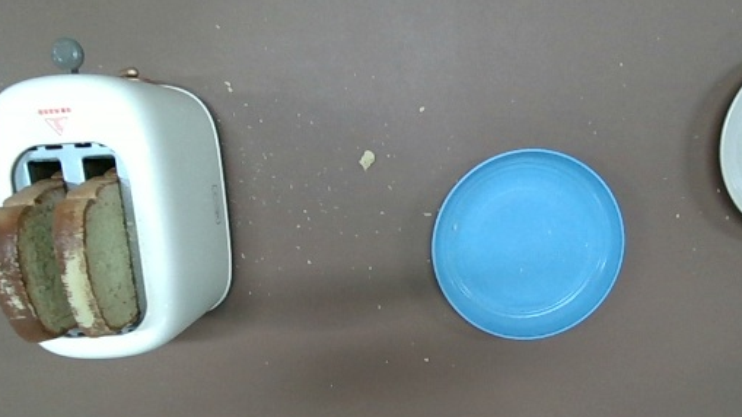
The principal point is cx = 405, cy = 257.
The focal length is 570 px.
Query: Roughly where is the toaster relative to the camera, in inches? Use x right, y down, z forward for the axes and give x, y, z.
Result: (-9.6, -3.8, 16.3)
Query: Please state where the bread slice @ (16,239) is relative to the camera as three numbers (x, y, z) in inches, using axes x right, y down, z forward.
Result: (-10.0, -0.4, 14.3)
